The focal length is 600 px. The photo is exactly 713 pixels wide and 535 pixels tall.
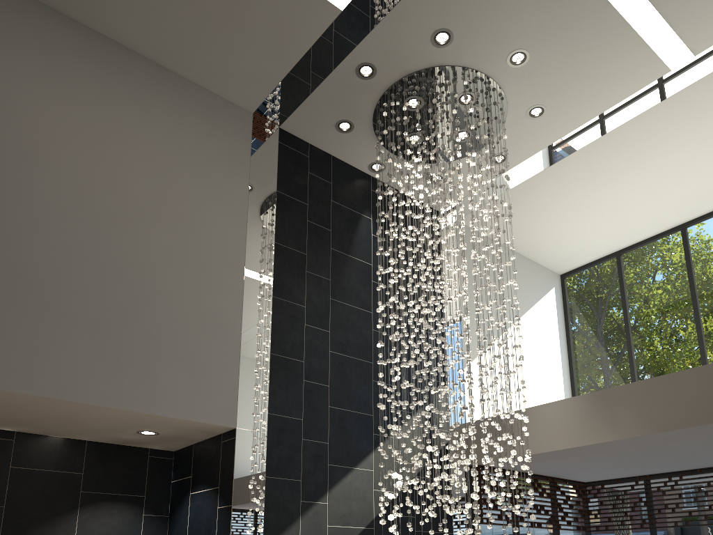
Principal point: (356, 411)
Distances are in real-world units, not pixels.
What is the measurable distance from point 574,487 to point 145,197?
20.3 feet

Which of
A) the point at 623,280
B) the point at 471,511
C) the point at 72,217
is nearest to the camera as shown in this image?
the point at 72,217

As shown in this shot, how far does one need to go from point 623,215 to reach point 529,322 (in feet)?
5.65

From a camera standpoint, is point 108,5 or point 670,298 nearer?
point 108,5

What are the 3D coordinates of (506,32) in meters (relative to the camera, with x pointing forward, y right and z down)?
(4.95, 1.24, -3.13)

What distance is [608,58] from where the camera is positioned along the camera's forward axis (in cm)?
520

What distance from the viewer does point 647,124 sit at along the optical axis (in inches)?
235

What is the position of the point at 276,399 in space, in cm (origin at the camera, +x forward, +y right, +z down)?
(533, -71, -11)

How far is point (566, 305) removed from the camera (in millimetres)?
8837

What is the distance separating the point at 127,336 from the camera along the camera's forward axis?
4.59m

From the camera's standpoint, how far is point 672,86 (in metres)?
5.50

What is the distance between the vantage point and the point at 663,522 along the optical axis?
7.21 m

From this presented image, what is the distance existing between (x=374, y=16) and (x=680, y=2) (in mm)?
2389

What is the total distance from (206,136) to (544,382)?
5.20m

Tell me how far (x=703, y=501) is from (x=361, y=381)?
4.26 m

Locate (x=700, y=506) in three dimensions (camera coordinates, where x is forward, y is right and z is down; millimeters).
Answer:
(6927, 3964, 1087)

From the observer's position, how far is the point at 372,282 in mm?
6417

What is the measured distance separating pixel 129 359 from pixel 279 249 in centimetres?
190

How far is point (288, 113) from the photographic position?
583 cm

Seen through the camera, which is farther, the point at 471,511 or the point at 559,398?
the point at 559,398

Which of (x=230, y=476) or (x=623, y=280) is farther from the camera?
(x=623, y=280)

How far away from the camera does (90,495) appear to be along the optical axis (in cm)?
541

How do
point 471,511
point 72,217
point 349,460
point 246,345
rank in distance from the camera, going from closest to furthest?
point 72,217, point 246,345, point 349,460, point 471,511
